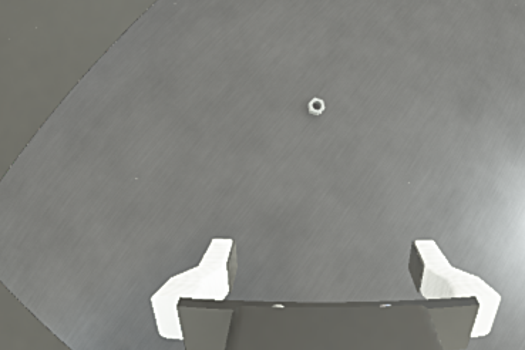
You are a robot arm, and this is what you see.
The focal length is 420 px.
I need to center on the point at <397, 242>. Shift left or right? right
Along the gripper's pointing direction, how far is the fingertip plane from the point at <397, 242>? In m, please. 0.239
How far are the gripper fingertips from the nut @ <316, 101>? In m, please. 0.300
